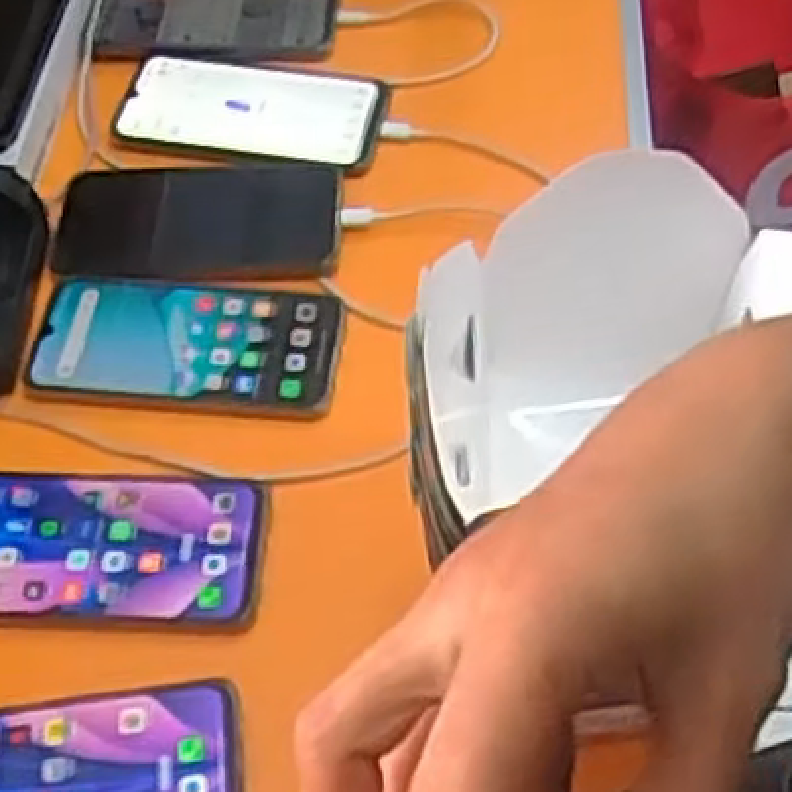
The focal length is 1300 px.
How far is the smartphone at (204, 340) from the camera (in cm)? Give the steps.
Opposite edges: (36, 336), (338, 356)
Real size parallel to the image plane ≈ 16.8 cm
Apparent size = √((338 − 36)² + (356 − 336)²) = 303 px
Depth = focal length × real size / apparent size = 1300 × 16.8 / 303 = 72.1 cm
